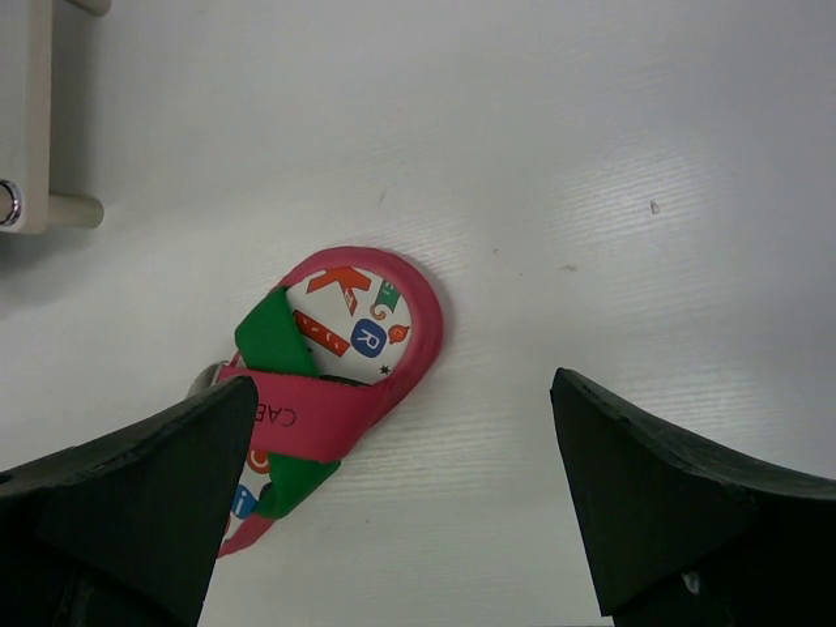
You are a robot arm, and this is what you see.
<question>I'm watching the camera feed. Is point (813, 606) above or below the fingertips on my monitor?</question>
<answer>In the picture, point (813, 606) is below the fingertips.</answer>
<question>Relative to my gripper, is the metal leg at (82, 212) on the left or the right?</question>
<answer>The answer is left.</answer>
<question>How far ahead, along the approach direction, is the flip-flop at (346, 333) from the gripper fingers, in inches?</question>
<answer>Roughly 4.3 inches ahead of the tips.</answer>
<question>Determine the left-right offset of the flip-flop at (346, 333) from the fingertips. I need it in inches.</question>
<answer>1.5 inches to the left, roughly.</answer>
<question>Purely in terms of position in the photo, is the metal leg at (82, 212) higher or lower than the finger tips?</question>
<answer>The metal leg at (82, 212) is higher in the photo.</answer>
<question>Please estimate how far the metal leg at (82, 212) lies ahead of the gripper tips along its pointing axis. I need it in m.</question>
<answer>The metal leg at (82, 212): 0.228 metres.</answer>
